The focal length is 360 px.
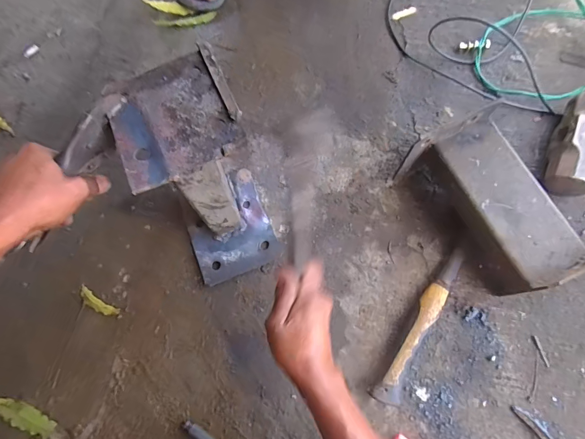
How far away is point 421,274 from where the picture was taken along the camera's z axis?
1.793ft

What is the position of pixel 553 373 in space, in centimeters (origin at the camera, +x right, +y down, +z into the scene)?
(35.7, 20.9, 49.4)

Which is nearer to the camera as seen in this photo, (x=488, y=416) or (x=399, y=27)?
(x=488, y=416)

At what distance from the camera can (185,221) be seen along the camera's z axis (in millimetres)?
596

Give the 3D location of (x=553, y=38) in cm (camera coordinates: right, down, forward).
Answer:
(46.2, -32.0, 64.0)

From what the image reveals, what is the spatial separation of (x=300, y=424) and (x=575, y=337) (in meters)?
0.403

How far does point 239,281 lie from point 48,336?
0.297m

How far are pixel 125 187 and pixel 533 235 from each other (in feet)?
1.989

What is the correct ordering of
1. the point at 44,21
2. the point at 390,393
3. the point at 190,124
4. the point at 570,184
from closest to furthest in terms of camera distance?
the point at 190,124 < the point at 390,393 < the point at 570,184 < the point at 44,21

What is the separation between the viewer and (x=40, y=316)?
1.822 ft

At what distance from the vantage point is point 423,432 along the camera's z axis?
0.485 meters

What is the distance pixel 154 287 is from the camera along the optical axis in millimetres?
565

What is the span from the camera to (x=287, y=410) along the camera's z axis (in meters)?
0.504

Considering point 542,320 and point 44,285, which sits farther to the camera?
point 44,285

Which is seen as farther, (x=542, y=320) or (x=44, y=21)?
(x=44, y=21)

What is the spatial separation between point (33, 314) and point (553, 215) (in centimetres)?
75.6

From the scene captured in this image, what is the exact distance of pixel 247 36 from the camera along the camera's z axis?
2.266 feet

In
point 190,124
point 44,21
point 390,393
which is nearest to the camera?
point 190,124

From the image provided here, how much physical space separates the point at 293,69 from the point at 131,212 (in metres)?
0.379

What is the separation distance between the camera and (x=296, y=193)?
1.962 feet

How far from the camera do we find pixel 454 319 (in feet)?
1.715

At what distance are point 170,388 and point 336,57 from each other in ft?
2.008

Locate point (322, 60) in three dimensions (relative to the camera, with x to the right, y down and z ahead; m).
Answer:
(0.054, -0.288, 0.658)
